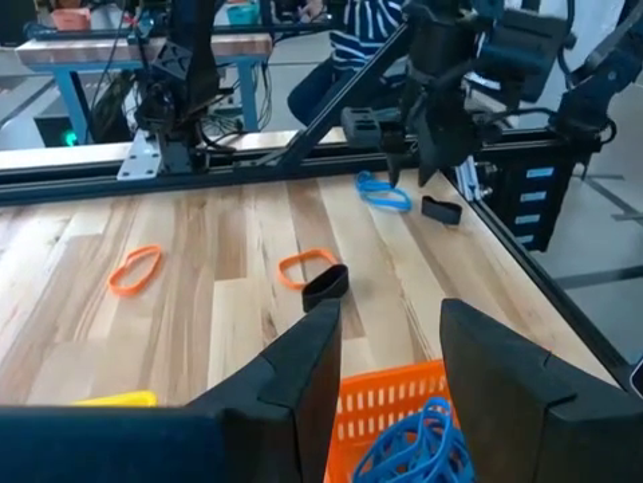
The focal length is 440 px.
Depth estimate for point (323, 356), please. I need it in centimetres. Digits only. 7.5
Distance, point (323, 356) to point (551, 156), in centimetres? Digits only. 68.8
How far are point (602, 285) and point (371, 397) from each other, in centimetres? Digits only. 168.6
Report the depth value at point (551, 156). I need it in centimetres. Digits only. 64.4
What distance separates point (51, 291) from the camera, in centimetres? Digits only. 44.2
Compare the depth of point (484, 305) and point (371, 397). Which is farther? point (484, 305)
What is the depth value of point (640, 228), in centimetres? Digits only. 188.5
